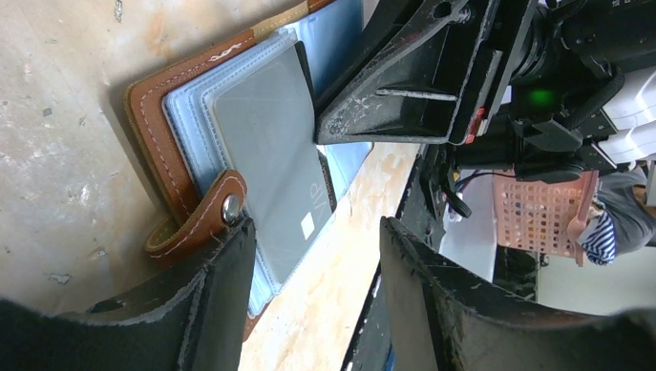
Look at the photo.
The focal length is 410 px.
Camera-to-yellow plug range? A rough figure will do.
The camera can't see the yellow plug from here.
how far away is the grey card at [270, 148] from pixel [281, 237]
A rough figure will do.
0.04 m
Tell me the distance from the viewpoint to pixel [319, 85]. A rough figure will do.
0.19 m
